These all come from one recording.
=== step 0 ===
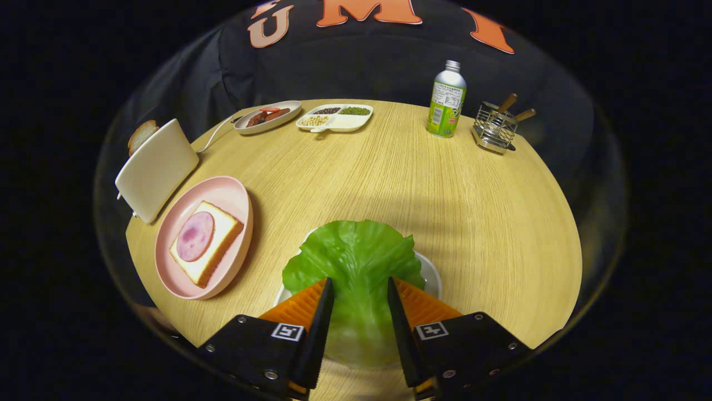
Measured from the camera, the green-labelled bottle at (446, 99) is 242 mm away.
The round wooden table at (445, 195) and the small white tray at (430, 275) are 131 mm apart.
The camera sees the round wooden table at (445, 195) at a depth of 229 mm.
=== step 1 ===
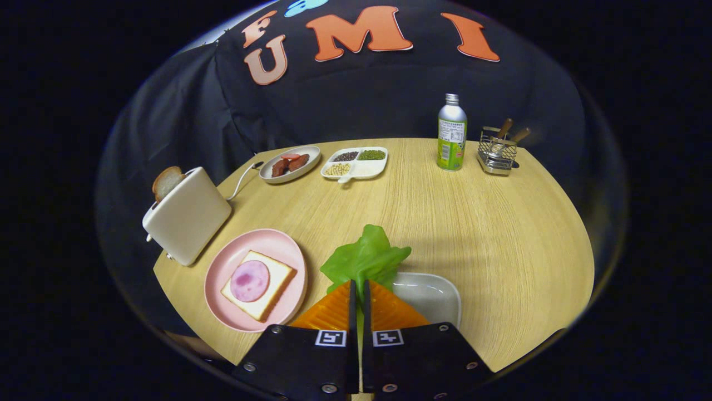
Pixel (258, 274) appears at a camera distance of 213 mm.
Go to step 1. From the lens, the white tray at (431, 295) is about 174 mm away.
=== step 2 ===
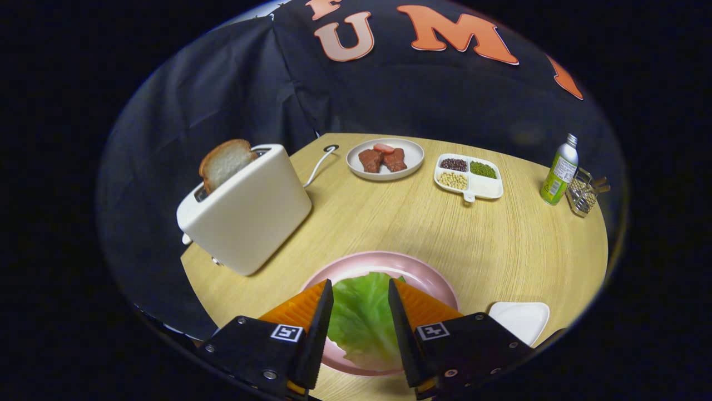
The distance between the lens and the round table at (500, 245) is 235 mm.
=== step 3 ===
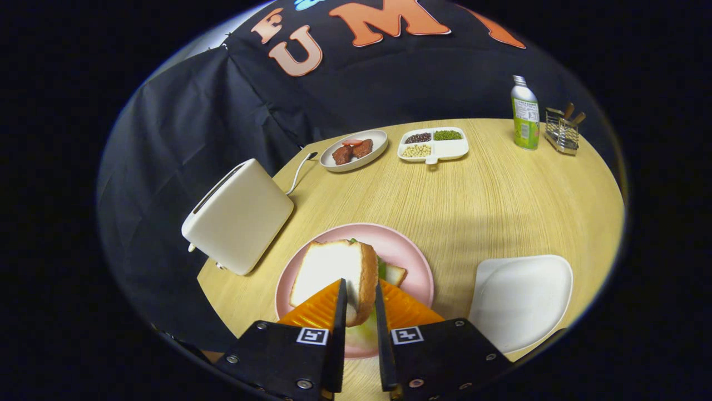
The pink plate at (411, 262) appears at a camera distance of 199 mm.
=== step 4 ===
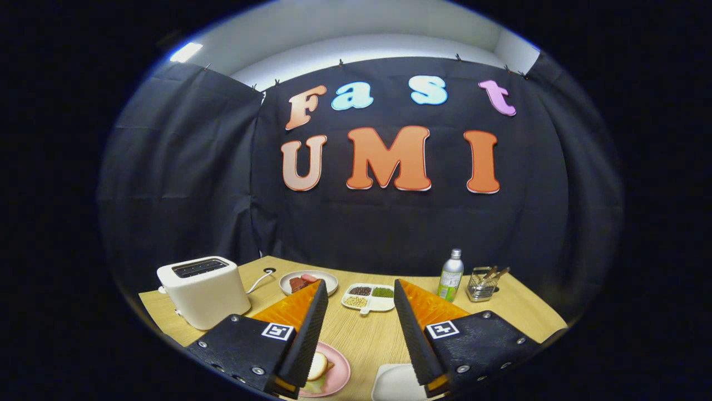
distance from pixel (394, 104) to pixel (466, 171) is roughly 531 mm
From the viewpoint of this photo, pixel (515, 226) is 611 mm away.
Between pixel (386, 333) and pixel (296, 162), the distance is 1010 mm.
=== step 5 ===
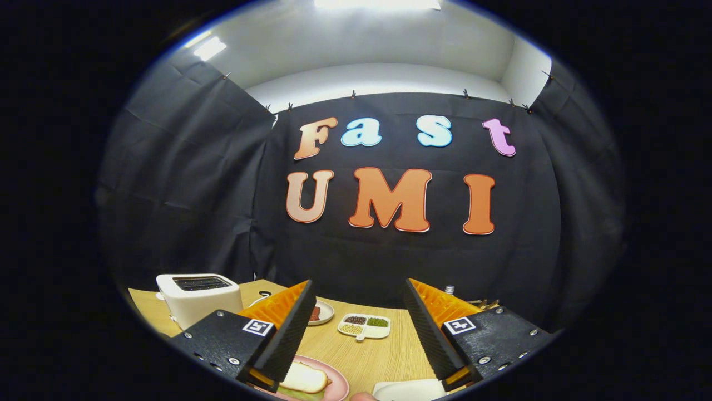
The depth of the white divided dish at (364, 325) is 455 mm.
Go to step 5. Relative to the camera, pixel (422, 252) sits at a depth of 758 mm.
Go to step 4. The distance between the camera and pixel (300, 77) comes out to 1033 mm.
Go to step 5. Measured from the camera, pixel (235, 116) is 944 mm away.
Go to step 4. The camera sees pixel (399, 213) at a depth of 782 mm.
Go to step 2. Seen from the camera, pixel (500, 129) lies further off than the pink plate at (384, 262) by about 196 mm.
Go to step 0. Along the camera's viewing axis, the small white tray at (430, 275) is 151 mm out.
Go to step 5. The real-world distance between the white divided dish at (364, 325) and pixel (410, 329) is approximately 149 mm.
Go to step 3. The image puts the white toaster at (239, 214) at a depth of 273 mm.
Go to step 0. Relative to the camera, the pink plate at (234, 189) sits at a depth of 219 mm.
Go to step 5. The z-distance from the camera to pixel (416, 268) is 746 mm.
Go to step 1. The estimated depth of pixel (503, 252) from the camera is 203 mm.
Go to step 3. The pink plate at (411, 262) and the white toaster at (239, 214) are 292 mm apart.
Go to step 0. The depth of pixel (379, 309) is 117 mm.
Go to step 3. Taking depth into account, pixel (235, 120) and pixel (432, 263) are 1205 mm apart.
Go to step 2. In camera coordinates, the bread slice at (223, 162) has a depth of 194 mm.
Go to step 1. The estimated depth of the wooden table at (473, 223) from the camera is 259 mm.
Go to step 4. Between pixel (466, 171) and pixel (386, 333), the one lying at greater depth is pixel (466, 171).
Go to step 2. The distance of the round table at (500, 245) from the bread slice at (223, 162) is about 452 mm.
